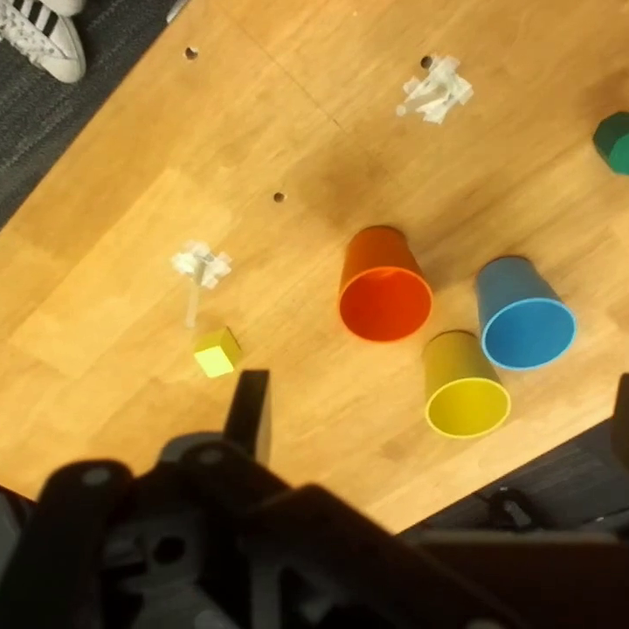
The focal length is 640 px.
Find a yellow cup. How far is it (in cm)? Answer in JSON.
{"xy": [470, 411], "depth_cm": 62.0}
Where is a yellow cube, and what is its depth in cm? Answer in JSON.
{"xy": [217, 352], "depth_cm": 61.4}
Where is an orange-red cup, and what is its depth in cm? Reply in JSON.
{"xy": [384, 289], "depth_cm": 56.7}
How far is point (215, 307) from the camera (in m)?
0.617
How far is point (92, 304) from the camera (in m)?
0.611
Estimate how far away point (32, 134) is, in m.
1.237
